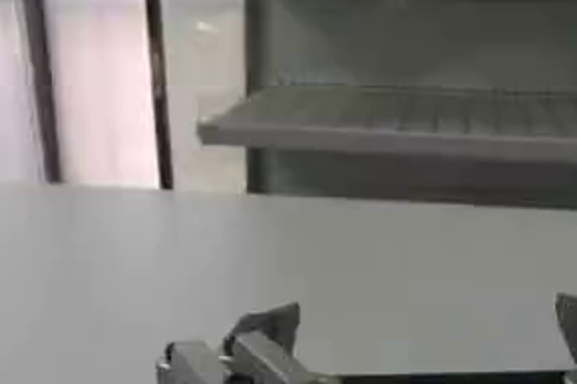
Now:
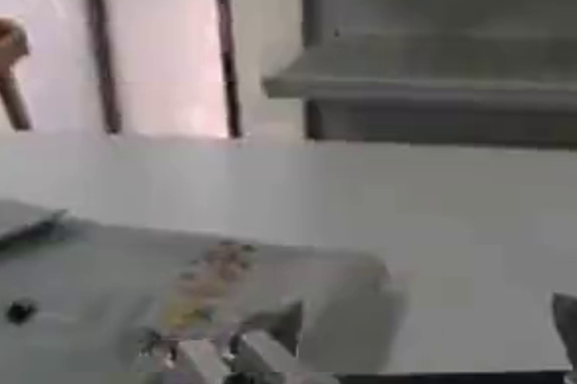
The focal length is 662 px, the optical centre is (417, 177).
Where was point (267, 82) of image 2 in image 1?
[202, 129]
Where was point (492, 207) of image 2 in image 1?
[388, 263]
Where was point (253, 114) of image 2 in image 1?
[191, 160]
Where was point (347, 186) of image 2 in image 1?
[246, 239]
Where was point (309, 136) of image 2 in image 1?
[251, 187]
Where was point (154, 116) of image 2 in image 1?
[95, 159]
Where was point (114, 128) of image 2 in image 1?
[53, 171]
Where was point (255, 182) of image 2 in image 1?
[152, 234]
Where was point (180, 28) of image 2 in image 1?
[124, 72]
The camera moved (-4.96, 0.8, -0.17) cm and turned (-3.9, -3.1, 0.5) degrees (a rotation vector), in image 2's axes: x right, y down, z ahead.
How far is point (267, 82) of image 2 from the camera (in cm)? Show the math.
Same point in image 1: (202, 129)
Lens distortion: small
With the camera's turn undone = (202, 129) rotated by (3.9, 3.1, -0.5) degrees = (239, 86)
Disparity in x = 239 − 267 = -28 px
Pixels from centre = 239 − 417 = -178 px
Depth = (focal length × move right − pixels from centre × move ahead) ÷ disparity = (662 × (-4.96) − (-178) × (-0.17)) ÷ (-28) = (-3283.52 − 30.26) ÷ (-28) = -3313.78 ÷ (-28) = 118.3 cm
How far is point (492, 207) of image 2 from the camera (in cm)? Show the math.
Same point in image 1: (388, 263)
Lens distortion: small
With the camera's turn undone = (388, 263) rotated by (3.9, 3.1, -0.5) degrees = (424, 218)
Disparity in x = 424 − 492 = -68 px
Pixels from centre = 424 − 417 = 7 px
Depth = (focal length × move right − pixels from centre × move ahead) ÷ disparity = (662 × (-4.96) − 7 × (-0.17)) ÷ (-68) = (-3283.52 − (-1.19)) ÷ (-68) = -3282.33 ÷ (-68) = 48.3 cm
